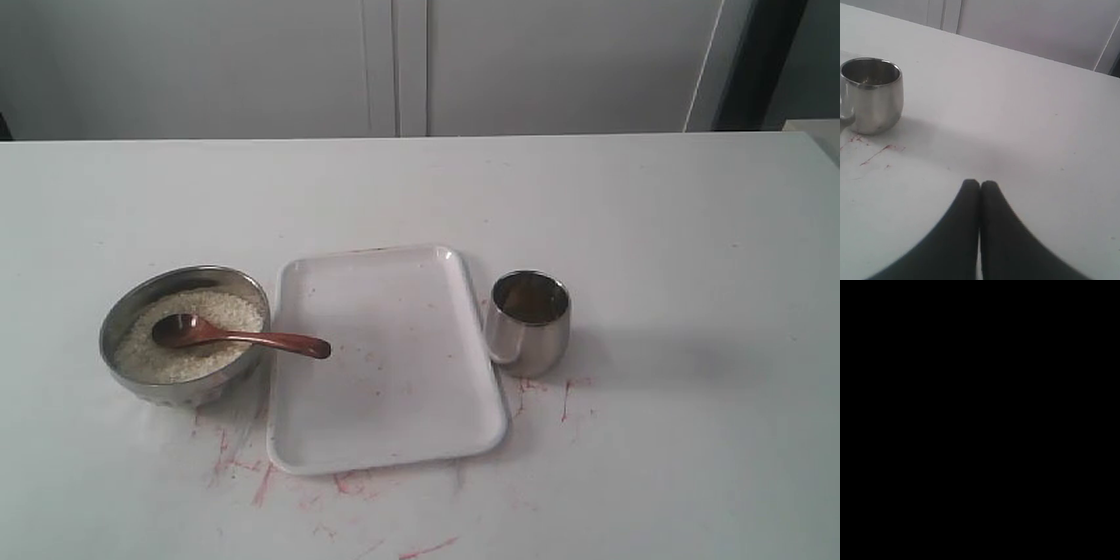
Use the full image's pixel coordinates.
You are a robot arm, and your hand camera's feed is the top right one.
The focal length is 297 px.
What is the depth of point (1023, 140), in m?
0.445
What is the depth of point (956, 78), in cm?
56.2
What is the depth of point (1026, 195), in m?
0.358
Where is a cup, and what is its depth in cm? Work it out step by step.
Pixel: (870, 96)
Opposite edges: (870, 57), (870, 135)
Size in pixels = 135 − 57 = 78 px
True size ≈ 9.8 cm
Depth = focal length × true size ÷ size in pixels = 297 × 9.8 ÷ 78 = 37.3 cm
